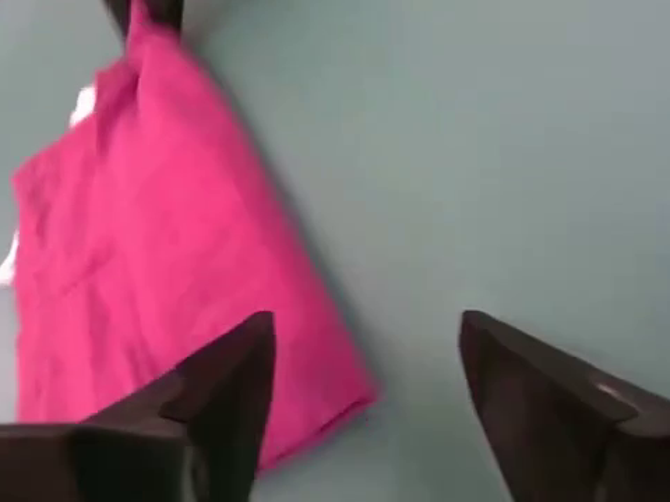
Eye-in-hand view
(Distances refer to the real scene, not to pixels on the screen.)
Operator: Quick check: how far is the spot at (236, 410) from the spot at (468, 354)? Roughly is fine. Use a full sentence.
Robot: The vector from the spot at (236, 410) to the spot at (468, 354) has a length of 0.05 m.
Operator: Quick check: how far is the spot at (239, 331) from the spot at (564, 356)? Roughly is fine. Use a full sentence.
Robot: The vector from the spot at (239, 331) to the spot at (564, 356) has a length of 0.06 m.
Operator: Quick check: how far is the spot at (254, 354) from the spot at (88, 353)? Roughly is fine. Use a full sentence.
Robot: The vector from the spot at (254, 354) to the spot at (88, 353) has a length of 0.12 m.
Operator: How much greater is the camera distance to the spot at (88, 353) than to the spot at (236, 410)? Roughly is fine. Use a full sentence.
Robot: The spot at (88, 353) is farther from the camera than the spot at (236, 410) by 0.10 m.
Operator: The spot at (564, 356) is how far from the camera? Roughly is fine. Use a full sentence.
Robot: Measured from the camera, the spot at (564, 356) is 0.08 m away.
Operator: Estimate the camera's range to the spot at (254, 354). Roughly is fine. Use a full sentence.
Robot: From the lens, the spot at (254, 354) is about 0.09 m away.
Operator: Tell me how far into the scene the spot at (239, 331) sits, measured from the camera. Roughly is fine. Use a full sentence.
Robot: Seen from the camera, the spot at (239, 331) lies at a depth of 0.09 m.
Operator: From the camera, how far is the spot at (468, 354)? Roughly is fine. Use a full sentence.
Robot: The distance from the camera to the spot at (468, 354) is 0.10 m.
